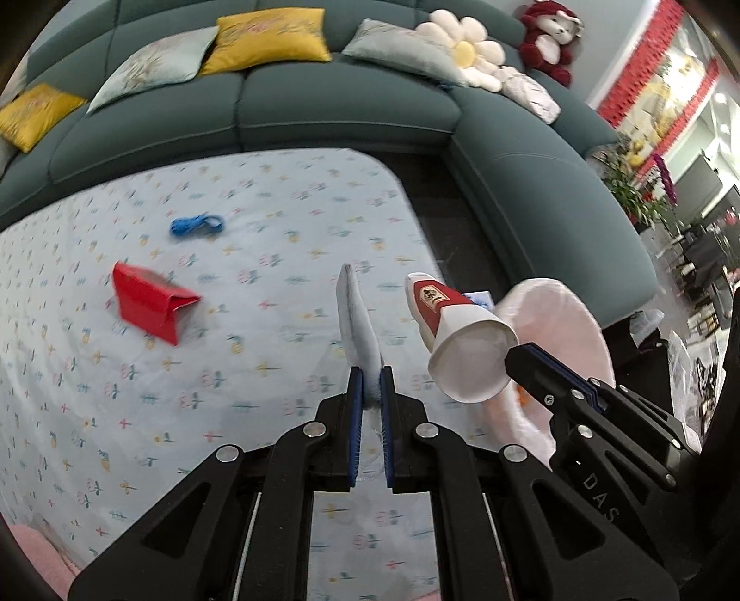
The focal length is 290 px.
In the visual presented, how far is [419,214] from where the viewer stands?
1015 millimetres

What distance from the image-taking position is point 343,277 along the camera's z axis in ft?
0.485

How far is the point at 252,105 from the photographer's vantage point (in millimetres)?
583

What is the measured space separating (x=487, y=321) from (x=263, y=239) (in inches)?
9.99

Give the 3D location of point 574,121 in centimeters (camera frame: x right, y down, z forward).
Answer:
(102.1, -90.4, 94.0)

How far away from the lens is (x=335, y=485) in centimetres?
6.6

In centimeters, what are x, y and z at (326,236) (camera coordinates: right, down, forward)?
(-5.0, -7.3, 31.6)

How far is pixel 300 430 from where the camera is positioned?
0.252ft

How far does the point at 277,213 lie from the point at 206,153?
22.73 inches

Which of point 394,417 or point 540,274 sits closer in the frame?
point 394,417

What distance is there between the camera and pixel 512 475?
0.056 meters

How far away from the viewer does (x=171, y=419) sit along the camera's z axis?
19.0 cm

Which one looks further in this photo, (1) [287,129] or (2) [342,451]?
(1) [287,129]

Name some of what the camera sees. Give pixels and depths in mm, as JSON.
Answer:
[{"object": "tablecloth", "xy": [139, 393], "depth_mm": 190}, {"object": "grey cloth", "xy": [355, 318], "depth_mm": 135}]

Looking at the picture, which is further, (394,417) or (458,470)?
(394,417)

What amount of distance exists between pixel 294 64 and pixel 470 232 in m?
0.873

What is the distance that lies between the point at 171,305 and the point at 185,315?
3.7cm

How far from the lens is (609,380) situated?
0.980 feet
